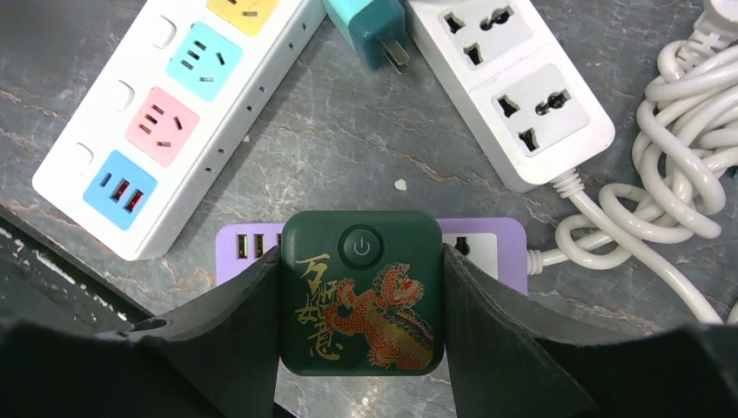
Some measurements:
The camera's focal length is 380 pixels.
camera-to-spot at pixel column 543, row 161 distance	17.3 cm.
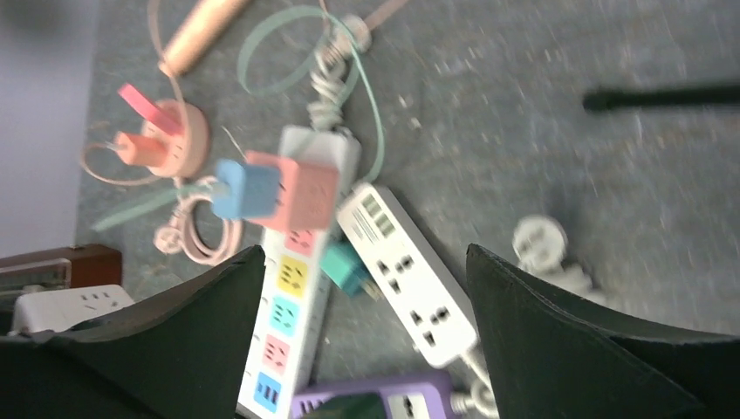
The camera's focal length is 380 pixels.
camera-to-spot at pixel column 186, row 357 distance	8.6 cm.
